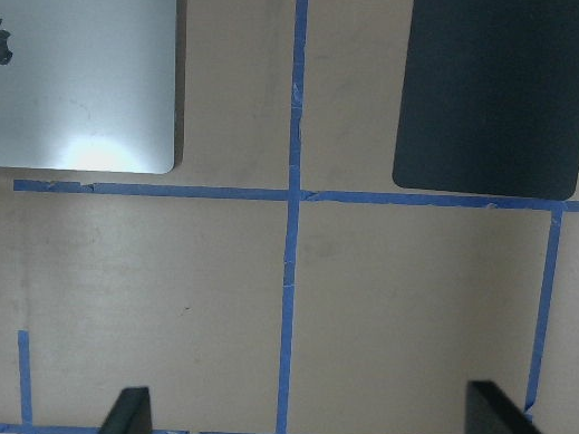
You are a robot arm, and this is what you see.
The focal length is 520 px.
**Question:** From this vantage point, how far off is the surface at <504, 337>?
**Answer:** 0.497 metres

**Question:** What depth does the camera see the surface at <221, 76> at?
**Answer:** 0.441 metres

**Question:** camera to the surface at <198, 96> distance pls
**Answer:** 0.443 metres

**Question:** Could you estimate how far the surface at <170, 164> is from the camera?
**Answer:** 0.448 metres

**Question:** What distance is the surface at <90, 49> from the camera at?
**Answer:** 0.425 metres

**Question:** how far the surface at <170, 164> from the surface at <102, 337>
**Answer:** 0.177 metres

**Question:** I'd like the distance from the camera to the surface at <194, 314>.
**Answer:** 0.480 metres

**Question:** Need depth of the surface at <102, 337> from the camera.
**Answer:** 0.481 metres

